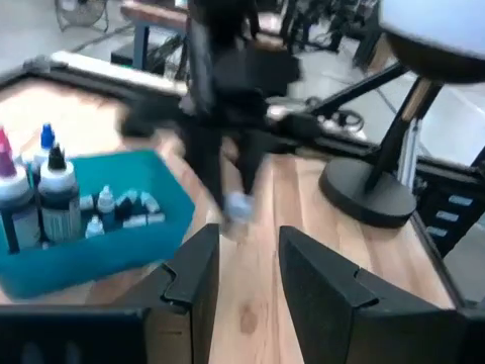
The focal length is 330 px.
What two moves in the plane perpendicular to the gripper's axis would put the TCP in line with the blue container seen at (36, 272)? left by 0.166m; down by 0.104m
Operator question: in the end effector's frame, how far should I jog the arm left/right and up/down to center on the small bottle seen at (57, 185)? left by 0.156m; down by 0.042m
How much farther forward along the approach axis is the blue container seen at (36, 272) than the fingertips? 0.131m
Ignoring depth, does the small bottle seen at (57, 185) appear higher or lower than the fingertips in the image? higher
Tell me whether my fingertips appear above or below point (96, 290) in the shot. above
